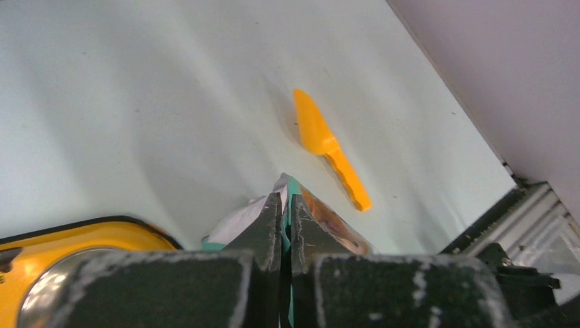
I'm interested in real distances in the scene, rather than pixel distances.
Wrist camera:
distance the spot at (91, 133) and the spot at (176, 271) Just about 48.6 centimeters.
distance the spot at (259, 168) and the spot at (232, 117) Just about 9.8 centimeters.
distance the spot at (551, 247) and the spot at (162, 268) Just about 78.0 centimeters.
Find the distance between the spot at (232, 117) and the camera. I'd say 49.1 centimeters.
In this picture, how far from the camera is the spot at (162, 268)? Close to 3.3 centimeters.
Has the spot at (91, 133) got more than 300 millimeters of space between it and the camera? Yes
